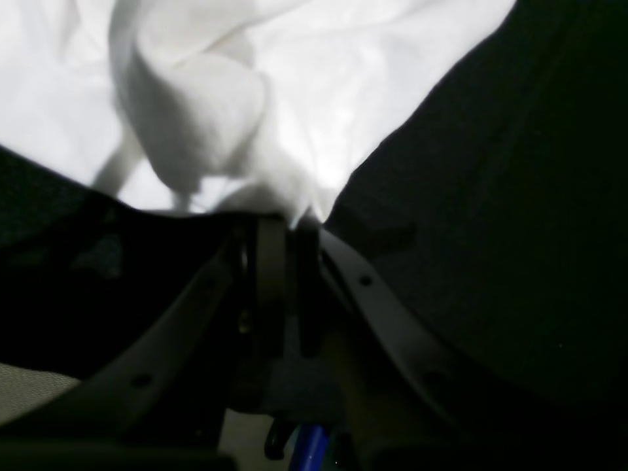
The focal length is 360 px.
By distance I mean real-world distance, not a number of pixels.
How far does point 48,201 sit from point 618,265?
13.60 inches

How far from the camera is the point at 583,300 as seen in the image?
26.5cm

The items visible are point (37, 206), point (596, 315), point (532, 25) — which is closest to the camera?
point (37, 206)

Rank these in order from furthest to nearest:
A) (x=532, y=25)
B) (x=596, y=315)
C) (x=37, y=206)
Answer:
(x=596, y=315)
(x=532, y=25)
(x=37, y=206)

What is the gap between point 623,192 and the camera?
0.25m

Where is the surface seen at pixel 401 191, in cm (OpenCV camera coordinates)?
(4.1, -2.1, 17.3)

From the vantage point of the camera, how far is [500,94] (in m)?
0.18

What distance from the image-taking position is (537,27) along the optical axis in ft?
0.59

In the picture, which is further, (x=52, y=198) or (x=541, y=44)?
(x=541, y=44)

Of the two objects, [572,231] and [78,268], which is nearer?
[78,268]

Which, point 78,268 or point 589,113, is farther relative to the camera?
point 589,113

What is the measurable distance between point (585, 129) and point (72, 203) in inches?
10.33

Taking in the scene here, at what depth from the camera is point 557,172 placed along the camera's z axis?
0.711ft

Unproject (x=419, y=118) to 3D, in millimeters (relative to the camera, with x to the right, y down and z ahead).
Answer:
(47, -52, 165)

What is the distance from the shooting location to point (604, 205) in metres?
0.24

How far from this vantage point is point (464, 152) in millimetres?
183

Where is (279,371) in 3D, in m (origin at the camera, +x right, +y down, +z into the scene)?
(-0.017, 0.066, 0.173)

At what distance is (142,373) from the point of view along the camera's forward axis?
5.6 centimetres

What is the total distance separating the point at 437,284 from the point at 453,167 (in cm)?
6.3

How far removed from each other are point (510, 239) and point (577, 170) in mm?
59

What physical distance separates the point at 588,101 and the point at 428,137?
0.11m

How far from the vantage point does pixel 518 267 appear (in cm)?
22.7

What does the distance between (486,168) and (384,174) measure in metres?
0.06
